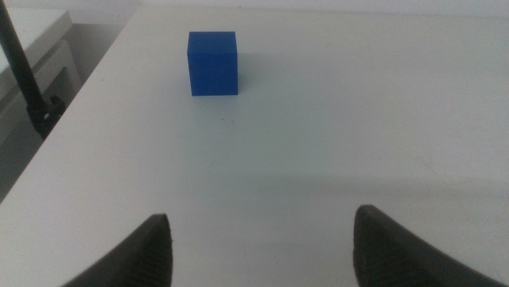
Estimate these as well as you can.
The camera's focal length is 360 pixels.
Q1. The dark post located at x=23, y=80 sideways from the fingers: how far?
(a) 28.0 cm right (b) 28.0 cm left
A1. (b) 28.0 cm left

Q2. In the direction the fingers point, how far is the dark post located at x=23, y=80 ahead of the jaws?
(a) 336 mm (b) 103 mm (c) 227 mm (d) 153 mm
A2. (a) 336 mm

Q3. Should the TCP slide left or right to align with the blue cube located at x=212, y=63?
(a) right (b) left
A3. (b) left

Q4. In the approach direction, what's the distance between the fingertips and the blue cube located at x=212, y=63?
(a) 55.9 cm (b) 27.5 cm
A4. (b) 27.5 cm

